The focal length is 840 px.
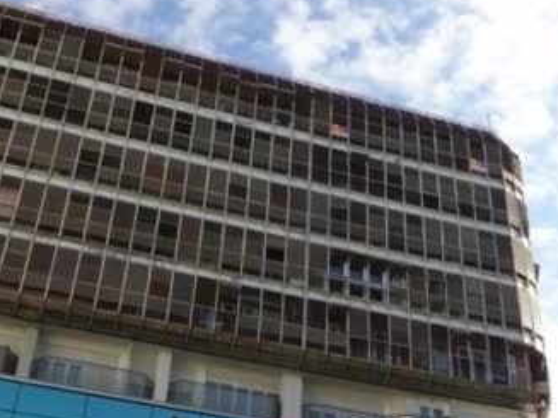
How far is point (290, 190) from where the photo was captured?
128ft

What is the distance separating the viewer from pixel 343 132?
4209 centimetres

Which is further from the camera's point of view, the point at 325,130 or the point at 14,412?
the point at 325,130

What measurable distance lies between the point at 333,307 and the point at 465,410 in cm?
703

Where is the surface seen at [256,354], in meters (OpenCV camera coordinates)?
(-0.92, 5.95, 34.50)

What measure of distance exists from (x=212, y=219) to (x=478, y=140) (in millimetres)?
15760

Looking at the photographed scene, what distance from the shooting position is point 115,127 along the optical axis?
37.8 meters

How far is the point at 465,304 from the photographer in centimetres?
3783

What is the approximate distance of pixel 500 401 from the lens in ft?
119

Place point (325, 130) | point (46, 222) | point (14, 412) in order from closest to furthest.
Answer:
1. point (14, 412)
2. point (46, 222)
3. point (325, 130)

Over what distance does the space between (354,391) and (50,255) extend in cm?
1390

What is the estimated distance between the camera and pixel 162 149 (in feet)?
124

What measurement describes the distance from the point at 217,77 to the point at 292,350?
1453cm

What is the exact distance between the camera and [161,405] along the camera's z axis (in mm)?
30488

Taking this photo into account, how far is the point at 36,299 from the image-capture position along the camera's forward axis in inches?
1272

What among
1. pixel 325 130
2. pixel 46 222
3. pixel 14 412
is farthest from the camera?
pixel 325 130

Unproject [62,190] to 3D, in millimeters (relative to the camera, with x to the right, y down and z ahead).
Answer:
(-9199, -794, 35090)

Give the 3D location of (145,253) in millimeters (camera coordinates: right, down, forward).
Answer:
(-5584, 1861, 34890)

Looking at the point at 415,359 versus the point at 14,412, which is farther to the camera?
the point at 415,359

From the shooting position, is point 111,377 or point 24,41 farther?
point 24,41

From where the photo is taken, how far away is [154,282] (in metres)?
34.3

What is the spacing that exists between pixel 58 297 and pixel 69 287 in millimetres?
587

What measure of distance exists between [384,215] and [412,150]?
180 inches
